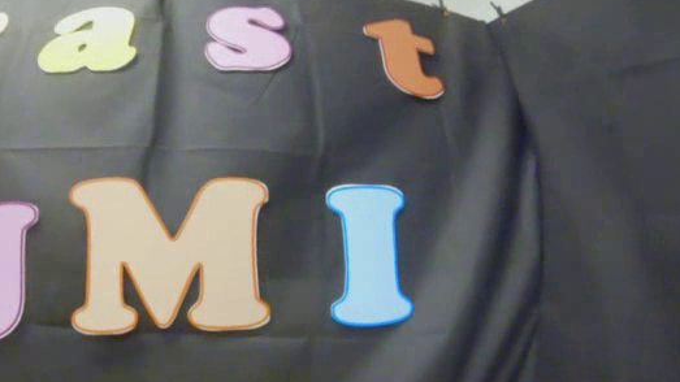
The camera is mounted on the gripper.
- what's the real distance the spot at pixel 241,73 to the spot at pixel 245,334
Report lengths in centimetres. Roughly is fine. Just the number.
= 61
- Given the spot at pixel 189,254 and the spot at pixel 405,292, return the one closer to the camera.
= spot at pixel 189,254
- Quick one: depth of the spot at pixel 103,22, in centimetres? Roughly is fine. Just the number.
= 83
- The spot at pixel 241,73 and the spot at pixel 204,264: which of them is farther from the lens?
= spot at pixel 241,73
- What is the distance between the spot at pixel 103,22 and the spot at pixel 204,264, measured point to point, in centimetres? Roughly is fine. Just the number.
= 70
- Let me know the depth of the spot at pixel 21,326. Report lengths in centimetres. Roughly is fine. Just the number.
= 55
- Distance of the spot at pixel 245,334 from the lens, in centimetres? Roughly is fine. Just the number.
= 68
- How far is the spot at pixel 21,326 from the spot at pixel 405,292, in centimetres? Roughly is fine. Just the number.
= 74
